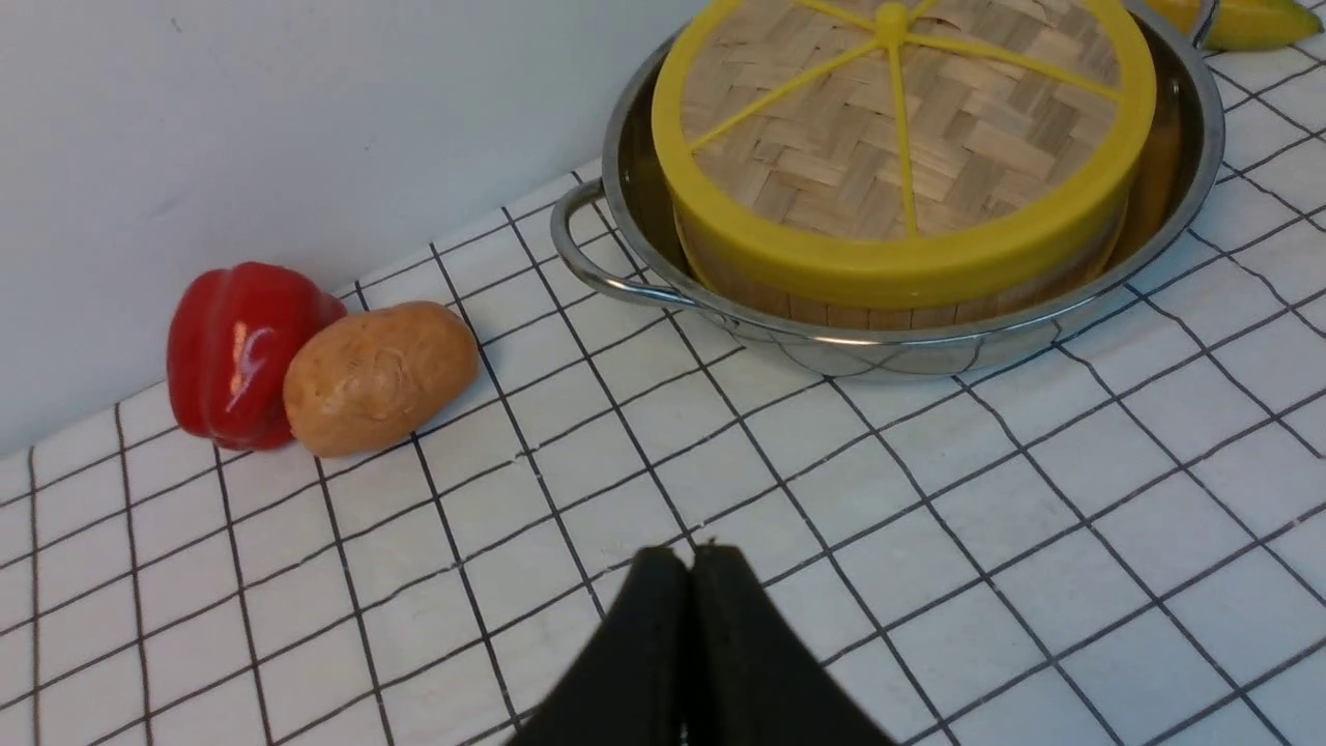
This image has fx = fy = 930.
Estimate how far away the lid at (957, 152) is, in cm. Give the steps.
True size: about 20.2 cm
Opposite edges: (658, 152), (1139, 152)
Apparent size = 1139 - 658 = 481 px
Distance = focal length * true size / apparent size = 930 * 20.2 / 481 = 39.1 cm
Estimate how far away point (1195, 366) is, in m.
0.411
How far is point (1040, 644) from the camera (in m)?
0.353
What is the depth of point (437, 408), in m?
0.456
